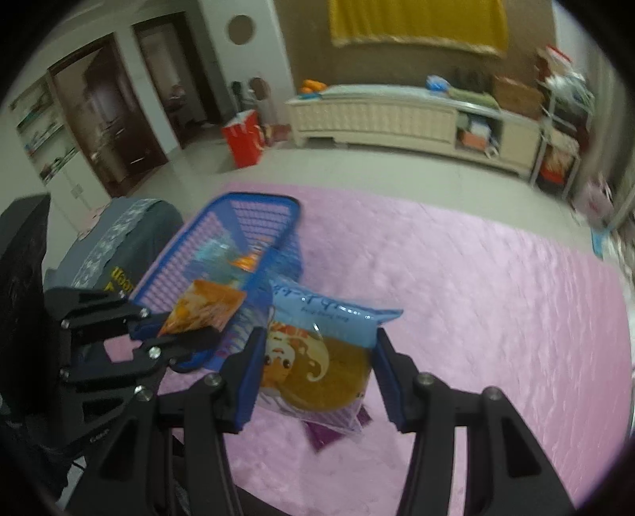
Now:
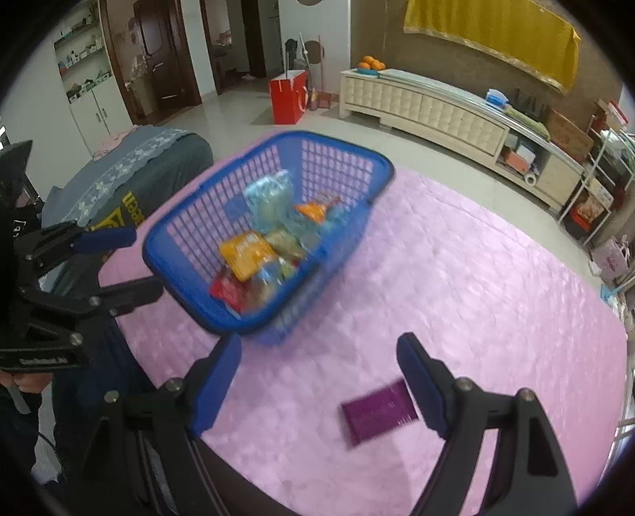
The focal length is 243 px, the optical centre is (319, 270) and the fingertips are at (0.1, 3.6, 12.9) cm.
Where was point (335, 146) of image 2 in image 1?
[256, 200]
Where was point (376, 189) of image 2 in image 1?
[285, 232]
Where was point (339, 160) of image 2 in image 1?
[263, 210]
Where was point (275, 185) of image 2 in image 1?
[218, 246]
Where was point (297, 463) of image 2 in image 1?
[275, 468]
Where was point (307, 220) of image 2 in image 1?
[242, 271]
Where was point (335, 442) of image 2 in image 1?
[303, 447]
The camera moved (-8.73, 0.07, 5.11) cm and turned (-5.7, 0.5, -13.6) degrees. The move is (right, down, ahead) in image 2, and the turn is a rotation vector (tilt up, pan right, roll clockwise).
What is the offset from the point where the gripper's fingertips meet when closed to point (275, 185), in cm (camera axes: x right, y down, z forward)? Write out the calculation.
Match in image 1: (218, 246)
Lens distortion: too large to triangulate
Depth: about 30.1 cm
Right of the camera: about -5.7 cm
Down from the camera: about -11.0 cm
Offset = (right, down, depth) - fingertips = (-5.7, -11.0, 30.1) - (0.1, 3.6, 12.9) = (-5.8, -14.6, 17.2) cm
Between the fingers? no
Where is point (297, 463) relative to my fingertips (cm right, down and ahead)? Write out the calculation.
Match in image 1: (275, 468)
Lens distortion: too large to triangulate
Depth: about 19.8 cm
Right of the camera: about -2.3 cm
Down from the camera: about 20.5 cm
Offset = (right, down, depth) - fingertips = (-2.3, 20.5, 19.8) - (0.1, 3.6, 12.9) = (-2.4, 16.9, 6.9) cm
Between the fingers? no
